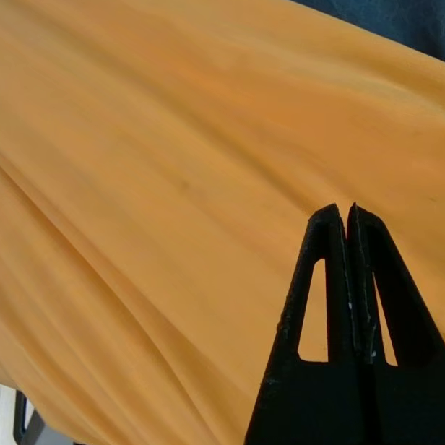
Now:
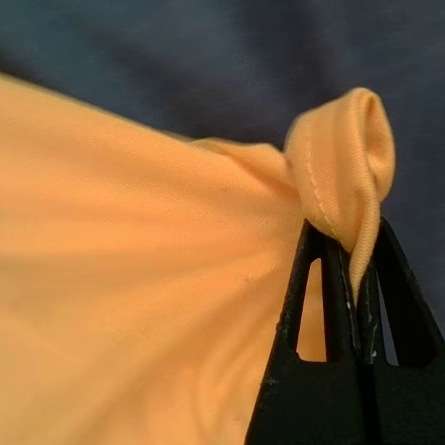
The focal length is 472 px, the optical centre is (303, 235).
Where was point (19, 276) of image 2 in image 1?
[380, 145]
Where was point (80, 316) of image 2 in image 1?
[418, 185]
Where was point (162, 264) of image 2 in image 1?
out of view
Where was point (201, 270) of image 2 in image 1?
out of view
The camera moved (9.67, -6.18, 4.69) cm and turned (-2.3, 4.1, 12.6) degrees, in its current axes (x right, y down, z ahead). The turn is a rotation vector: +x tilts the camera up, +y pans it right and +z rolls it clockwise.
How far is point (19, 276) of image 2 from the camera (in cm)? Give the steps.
In image 1: (380, 145)
Lens distortion: small
Corrected for the turn = (380, 145) rotated by (2.3, -4.1, -12.6) degrees = (323, 115)
Shift in x = 323 - 19 = 304 px
Pixels from centre = 323 - 303 = 20 px
Depth = (focal length × move right - pixels from centre × move ahead) / shift = (472 × 9.67 - 20 × 4.69) / 304 = (4564.24 - 93.8) / 304 = 4470.44 / 304 = 14.7 cm
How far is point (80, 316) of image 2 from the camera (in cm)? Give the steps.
In image 1: (418, 185)
Lens distortion: small
Corrected for the turn = (418, 185) rotated by (2.3, -4.1, -12.6) degrees = (368, 147)
Shift in x = 368 - 80 = 288 px
Pixels from centre = 368 - 303 = 65 px
Depth = (focal length × move right - pixels from centre × move ahead) / shift = (472 × 9.67 - 65 × 4.69) / 288 = (4564.24 - 304.85) / 288 = 4259.39 / 288 = 14.8 cm
